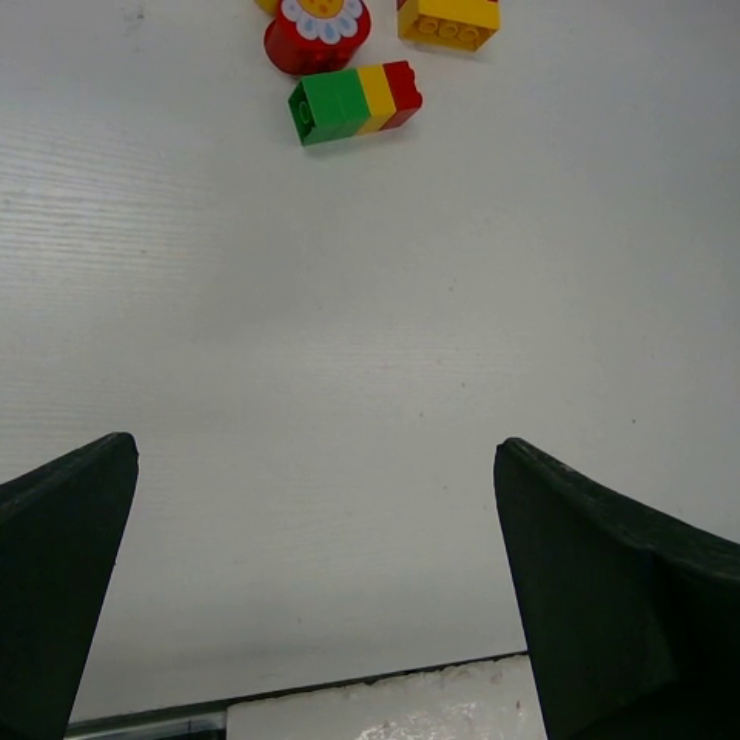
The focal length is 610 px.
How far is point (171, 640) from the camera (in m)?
0.350
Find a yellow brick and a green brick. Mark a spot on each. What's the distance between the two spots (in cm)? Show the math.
Yellow brick: pixel (378, 96), depth ~ 37.7 cm
Green brick: pixel (327, 104), depth ~ 36.5 cm
Offset across the image ~ 3.4 cm
Depth offset = 37.7 - 36.5 = 1.2 cm
Total distance = sqrt(offset across the image**2 + depth offset**2) = sqrt(3.4**2 + 1.2**2) = 3.6 cm
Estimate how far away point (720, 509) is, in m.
0.508
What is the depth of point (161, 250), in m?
0.357
